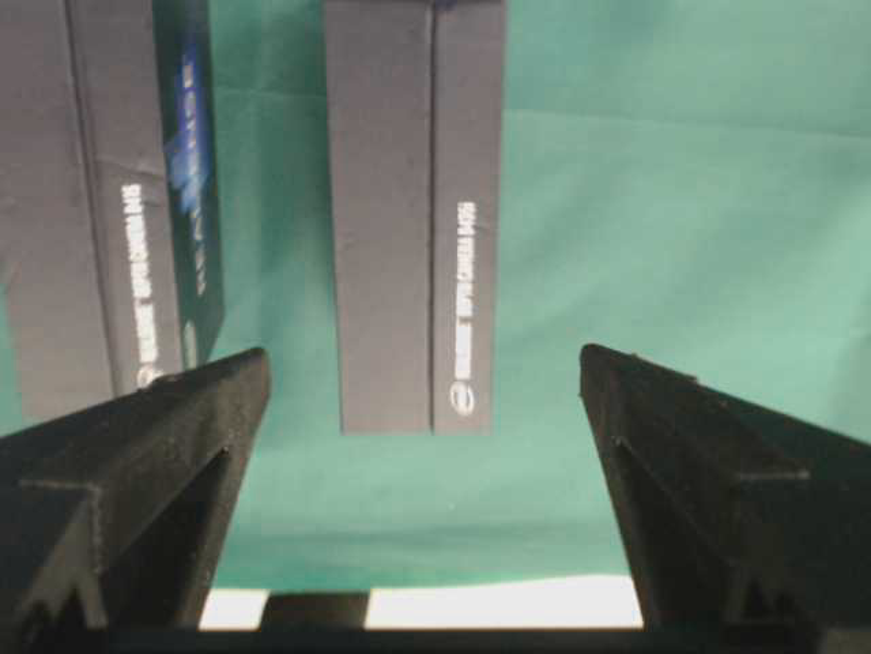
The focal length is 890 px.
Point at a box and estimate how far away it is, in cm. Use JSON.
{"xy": [415, 67], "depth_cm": 25.4}
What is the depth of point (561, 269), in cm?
37.9
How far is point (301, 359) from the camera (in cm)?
39.2
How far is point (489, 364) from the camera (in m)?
0.296
